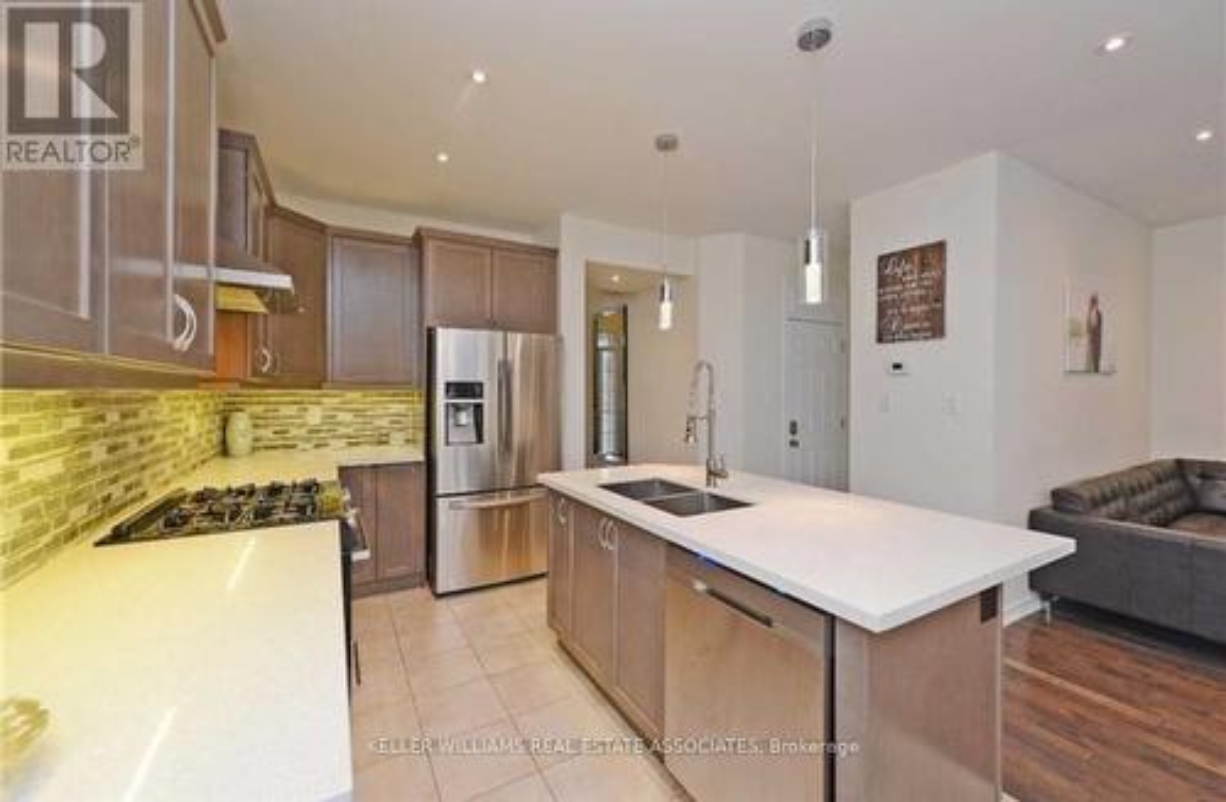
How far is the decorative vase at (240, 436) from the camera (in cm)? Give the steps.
Edges: (239, 410), (239, 456)
Real span ≈ 29.8 cm
Span in pixels = 456 - 410 = 46 px
Focal length ≈ 510 px
Depth = focal length · real span / span in pixels = 510 · 29.8 / 46 = 330.4 cm
